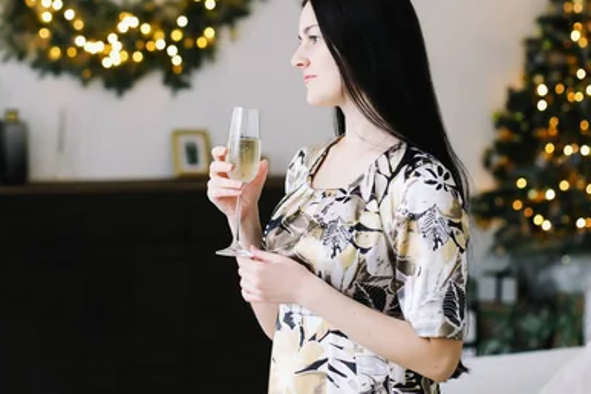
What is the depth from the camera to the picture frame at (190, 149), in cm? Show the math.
Opposite edges: (190, 128), (190, 175)
Real span across the line of sight ≈ 20.2 cm
Apparent span = 175 − 128 = 47 px
Focal length ≈ 1260 px
Distance = focal length × real span ÷ apparent span = 1260 × 20.2 ÷ 47 = 541.5 cm
